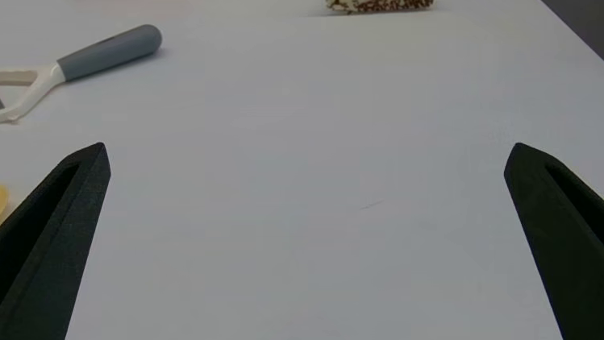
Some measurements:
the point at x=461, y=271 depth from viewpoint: 242 mm
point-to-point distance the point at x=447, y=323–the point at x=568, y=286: 122 mm
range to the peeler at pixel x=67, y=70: 376 mm
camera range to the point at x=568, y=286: 105 mm
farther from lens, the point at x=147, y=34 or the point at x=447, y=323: the point at x=147, y=34
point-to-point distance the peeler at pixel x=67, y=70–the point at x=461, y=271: 306 mm
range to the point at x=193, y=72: 396 mm
